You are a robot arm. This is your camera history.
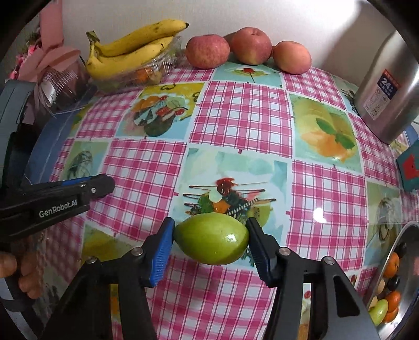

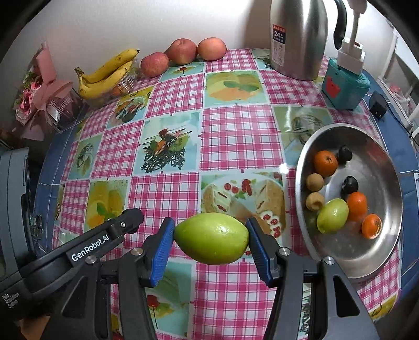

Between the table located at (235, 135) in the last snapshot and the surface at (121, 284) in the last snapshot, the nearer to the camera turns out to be the surface at (121, 284) in the last snapshot.
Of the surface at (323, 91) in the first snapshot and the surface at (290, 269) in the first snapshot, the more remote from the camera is the surface at (323, 91) in the first snapshot.
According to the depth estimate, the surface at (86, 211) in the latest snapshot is 25.4 cm from the camera.
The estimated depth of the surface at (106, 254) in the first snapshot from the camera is 15.0 cm.
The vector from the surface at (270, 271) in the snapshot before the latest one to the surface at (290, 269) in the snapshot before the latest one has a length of 1.0 cm.
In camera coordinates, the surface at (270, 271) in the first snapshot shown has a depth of 6.2 cm.
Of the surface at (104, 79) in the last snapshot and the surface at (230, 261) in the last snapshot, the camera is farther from the surface at (104, 79) in the last snapshot.
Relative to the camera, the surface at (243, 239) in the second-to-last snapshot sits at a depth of 9.5 cm.
